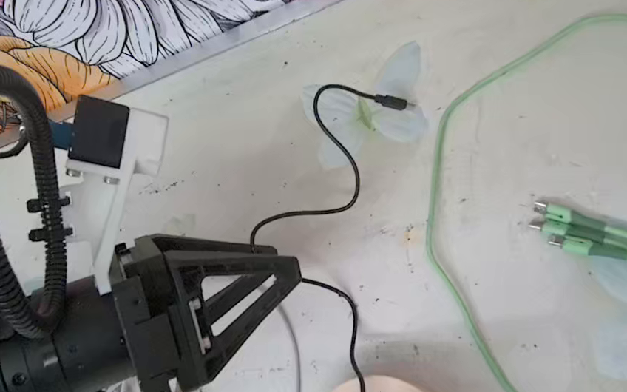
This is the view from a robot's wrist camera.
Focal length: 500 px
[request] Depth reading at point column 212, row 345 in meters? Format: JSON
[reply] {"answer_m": 0.256}
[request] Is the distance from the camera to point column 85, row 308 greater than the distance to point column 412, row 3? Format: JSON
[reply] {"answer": false}
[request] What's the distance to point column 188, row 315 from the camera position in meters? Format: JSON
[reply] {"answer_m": 0.243}
